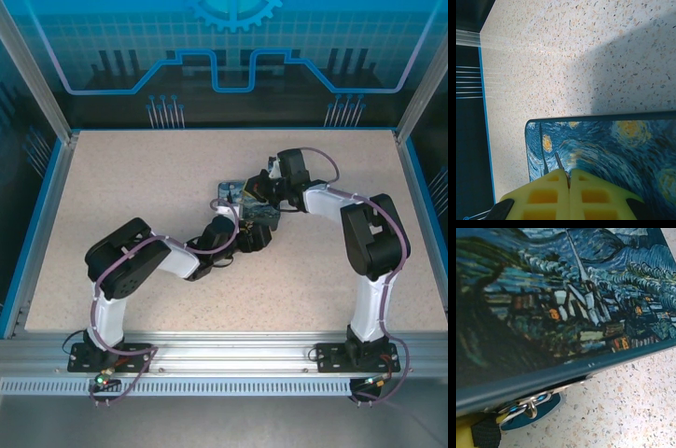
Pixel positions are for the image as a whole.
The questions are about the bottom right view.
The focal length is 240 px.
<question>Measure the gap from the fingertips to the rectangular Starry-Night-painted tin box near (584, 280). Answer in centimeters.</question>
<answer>approx 5.7 centimeters</answer>
